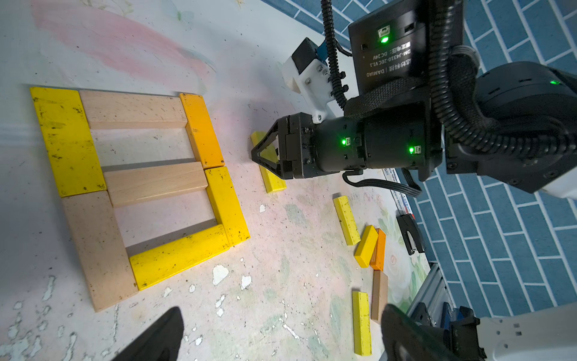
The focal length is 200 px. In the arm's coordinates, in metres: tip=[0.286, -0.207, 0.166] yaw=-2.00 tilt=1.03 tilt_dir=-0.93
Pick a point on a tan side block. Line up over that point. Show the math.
Tan side block: pixel (111, 282)
Spot straight below the gripper: (188, 293)
Offset right in the picture ~ -0.065 m
Offset up in the picture ~ 0.010 m
Picture right, in the arm's axes = (cos(yaw), sin(yaw)) = (cos(-2.00), sin(-2.00)) = (-0.416, -0.909)
Picture up, in the arm's axes = (-sin(yaw), cos(yaw)) = (0.909, -0.416)
Move = offset right * picture right + offset up * picture up = -0.065 * (-0.416, -0.909) + 0.010 * (0.909, -0.416) = (0.036, 0.055) m
New position = tip + move = (0.286, -0.207) + (0.036, 0.055) = (0.322, -0.152) m
Length of the move = sqrt(0.036**2 + 0.055**2) = 0.066 m
Already lined up (within 0.02 m)? 0.066 >= 0.02, so no
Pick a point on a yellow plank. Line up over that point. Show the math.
Yellow plank: pixel (73, 157)
Spot straight below the gripper: (188, 293)
Offset right in the picture ~ -0.112 m
Offset up in the picture ~ 0.103 m
Picture right, in the arm's axes = (cos(yaw), sin(yaw)) = (cos(-2.00), sin(-2.00)) = (-0.416, -0.909)
Picture up, in the arm's axes = (-sin(yaw), cos(yaw)) = (0.909, -0.416)
Move = offset right * picture right + offset up * picture up = -0.112 * (-0.416, -0.909) + 0.103 * (0.909, -0.416) = (0.140, 0.059) m
New position = tip + move = (0.286, -0.207) + (0.140, 0.059) = (0.426, -0.148) m
Length of the move = sqrt(0.140**2 + 0.059**2) = 0.152 m
Already lined up (within 0.02 m)? 0.152 >= 0.02, so no
